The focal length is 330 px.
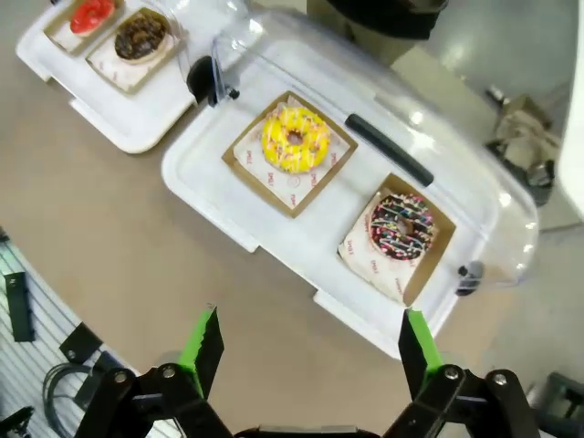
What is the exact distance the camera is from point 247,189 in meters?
0.451

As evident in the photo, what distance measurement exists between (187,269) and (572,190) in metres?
0.780

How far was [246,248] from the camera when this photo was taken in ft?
1.387

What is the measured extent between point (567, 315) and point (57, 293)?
2197 millimetres

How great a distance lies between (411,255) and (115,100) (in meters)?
0.500

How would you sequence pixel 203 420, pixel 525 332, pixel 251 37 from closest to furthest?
pixel 203 420
pixel 251 37
pixel 525 332

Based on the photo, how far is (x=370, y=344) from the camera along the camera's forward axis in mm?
445

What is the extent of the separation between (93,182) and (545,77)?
6.443 ft

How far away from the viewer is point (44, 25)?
444 mm

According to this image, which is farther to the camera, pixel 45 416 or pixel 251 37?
pixel 45 416

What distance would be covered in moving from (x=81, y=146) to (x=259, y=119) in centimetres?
29.0

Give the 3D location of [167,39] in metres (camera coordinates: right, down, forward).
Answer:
(-0.203, -0.303, 0.449)

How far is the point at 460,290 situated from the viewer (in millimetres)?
432

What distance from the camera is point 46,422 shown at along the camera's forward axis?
1.611 feet

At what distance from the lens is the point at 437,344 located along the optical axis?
17.91 inches

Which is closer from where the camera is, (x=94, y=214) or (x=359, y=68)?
(x=359, y=68)

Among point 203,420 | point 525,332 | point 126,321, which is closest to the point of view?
point 203,420

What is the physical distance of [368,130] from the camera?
0.890 feet

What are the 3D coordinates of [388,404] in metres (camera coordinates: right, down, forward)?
(0.143, 0.267, 0.436)

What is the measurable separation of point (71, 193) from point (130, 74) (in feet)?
0.695

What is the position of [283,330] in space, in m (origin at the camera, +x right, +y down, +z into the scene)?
(-0.013, 0.141, 0.437)

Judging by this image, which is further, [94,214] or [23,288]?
[23,288]

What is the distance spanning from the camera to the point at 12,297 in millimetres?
512
